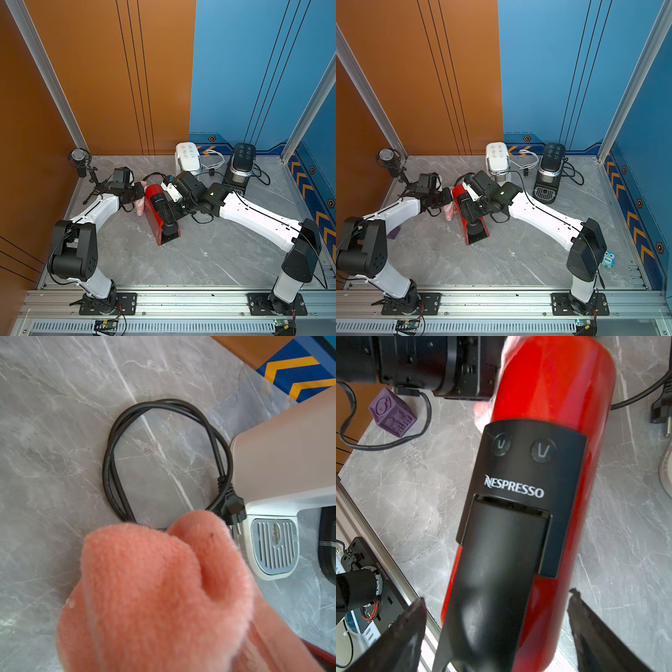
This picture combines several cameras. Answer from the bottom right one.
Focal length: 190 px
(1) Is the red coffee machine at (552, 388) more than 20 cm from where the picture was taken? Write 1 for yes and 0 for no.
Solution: 0
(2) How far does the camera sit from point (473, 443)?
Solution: It's about 34.6 cm away.
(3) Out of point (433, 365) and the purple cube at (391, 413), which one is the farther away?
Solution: The purple cube at (391, 413) sits farther back.
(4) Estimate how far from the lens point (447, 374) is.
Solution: Maybe 14.1 cm.
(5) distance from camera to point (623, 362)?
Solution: Approximately 28.6 cm.
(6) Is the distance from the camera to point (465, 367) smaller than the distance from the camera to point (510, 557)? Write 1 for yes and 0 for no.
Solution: 0
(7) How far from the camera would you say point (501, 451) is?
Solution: That's 10.2 cm.
